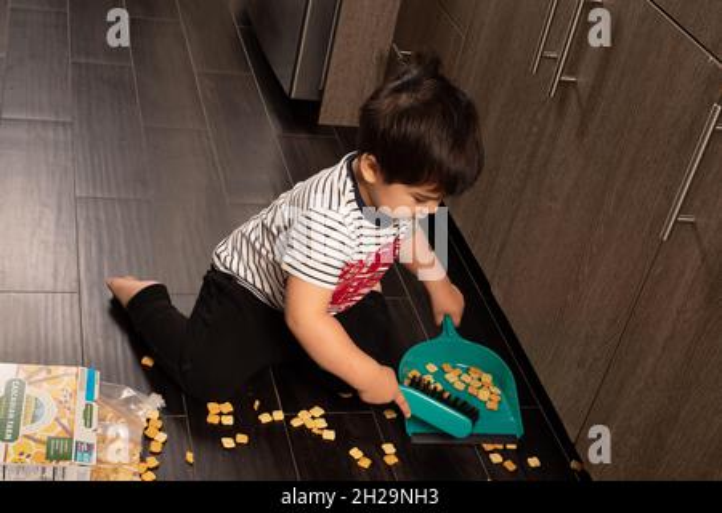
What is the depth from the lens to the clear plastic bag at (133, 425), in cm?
154.0
